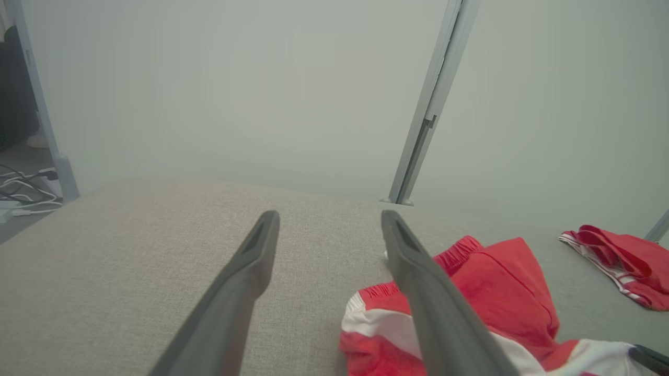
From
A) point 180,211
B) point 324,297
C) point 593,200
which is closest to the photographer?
point 324,297

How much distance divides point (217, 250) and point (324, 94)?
1.650 ft

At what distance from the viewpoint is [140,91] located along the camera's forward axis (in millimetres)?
624

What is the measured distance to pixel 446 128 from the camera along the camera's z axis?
0.71m

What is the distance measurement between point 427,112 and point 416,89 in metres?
0.07

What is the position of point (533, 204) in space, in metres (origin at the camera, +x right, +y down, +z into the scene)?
(0.663, 0.016, 0.837)

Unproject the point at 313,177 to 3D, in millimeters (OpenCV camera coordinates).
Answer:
(-61, -67, 759)

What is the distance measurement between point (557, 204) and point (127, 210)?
3.745 ft

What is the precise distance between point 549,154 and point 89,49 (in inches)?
49.45

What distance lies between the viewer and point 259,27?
574 mm

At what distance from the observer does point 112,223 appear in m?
0.30

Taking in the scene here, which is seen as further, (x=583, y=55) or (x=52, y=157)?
(x=52, y=157)

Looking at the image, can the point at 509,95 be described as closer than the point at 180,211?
No

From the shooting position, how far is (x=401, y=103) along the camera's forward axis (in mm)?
671

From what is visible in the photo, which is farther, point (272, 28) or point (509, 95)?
point (509, 95)

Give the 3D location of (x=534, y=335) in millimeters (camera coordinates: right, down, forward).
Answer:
(146, 99, 181)

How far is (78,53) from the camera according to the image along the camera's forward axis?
22.49 inches

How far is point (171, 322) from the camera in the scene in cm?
20.3

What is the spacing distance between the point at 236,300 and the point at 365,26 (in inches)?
26.75

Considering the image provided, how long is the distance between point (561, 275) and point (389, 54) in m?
0.56

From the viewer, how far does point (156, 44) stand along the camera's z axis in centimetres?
57.6

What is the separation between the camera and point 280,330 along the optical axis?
21.2 centimetres

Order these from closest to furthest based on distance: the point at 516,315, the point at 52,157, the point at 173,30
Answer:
the point at 516,315 < the point at 173,30 < the point at 52,157
